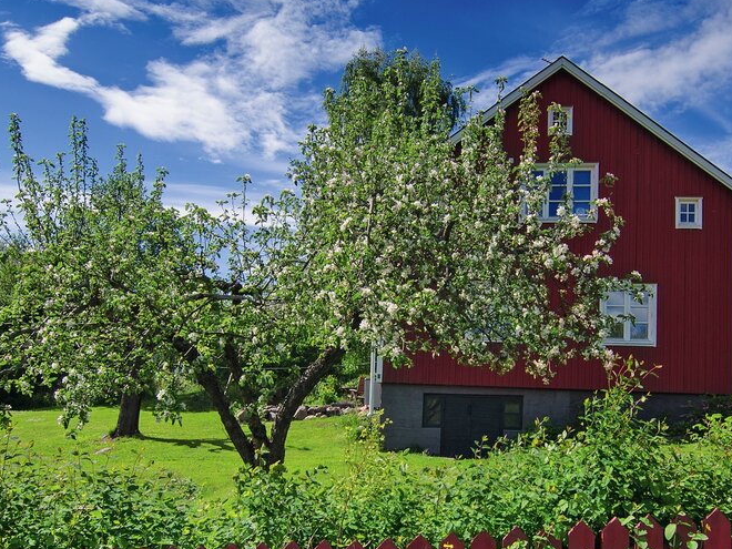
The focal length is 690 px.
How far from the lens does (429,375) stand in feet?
56.4

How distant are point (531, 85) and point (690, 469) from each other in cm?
1571

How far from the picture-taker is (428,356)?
1695 centimetres

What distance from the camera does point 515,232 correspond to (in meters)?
10.0

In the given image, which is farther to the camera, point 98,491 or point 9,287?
point 9,287

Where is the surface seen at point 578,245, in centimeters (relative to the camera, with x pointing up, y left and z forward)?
(75, -558, 1779)

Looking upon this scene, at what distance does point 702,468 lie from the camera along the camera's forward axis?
3.82 metres

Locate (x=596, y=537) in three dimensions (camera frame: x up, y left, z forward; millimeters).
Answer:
(-1396, -1223, 3500)

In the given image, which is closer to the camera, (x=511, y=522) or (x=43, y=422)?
(x=511, y=522)

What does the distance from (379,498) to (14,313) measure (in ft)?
18.5

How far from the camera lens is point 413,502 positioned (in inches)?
154

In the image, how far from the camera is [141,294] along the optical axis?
25.8ft

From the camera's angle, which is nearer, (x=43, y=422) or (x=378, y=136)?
(x=378, y=136)

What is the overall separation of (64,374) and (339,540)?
5.32 m

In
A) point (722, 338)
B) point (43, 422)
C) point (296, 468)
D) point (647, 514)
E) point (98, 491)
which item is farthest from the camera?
point (43, 422)

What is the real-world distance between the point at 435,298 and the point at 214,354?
8.02 feet

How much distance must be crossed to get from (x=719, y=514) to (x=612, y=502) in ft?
1.77

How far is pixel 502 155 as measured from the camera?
33.0 feet

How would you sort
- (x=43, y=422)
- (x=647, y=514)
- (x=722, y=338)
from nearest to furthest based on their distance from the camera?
(x=647, y=514) < (x=722, y=338) < (x=43, y=422)

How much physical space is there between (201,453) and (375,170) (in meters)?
10.4

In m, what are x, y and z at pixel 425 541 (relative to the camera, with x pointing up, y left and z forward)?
(-1.40, -0.31, 3.52)

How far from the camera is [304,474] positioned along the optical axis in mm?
4539

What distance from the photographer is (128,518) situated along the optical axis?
13.3 ft
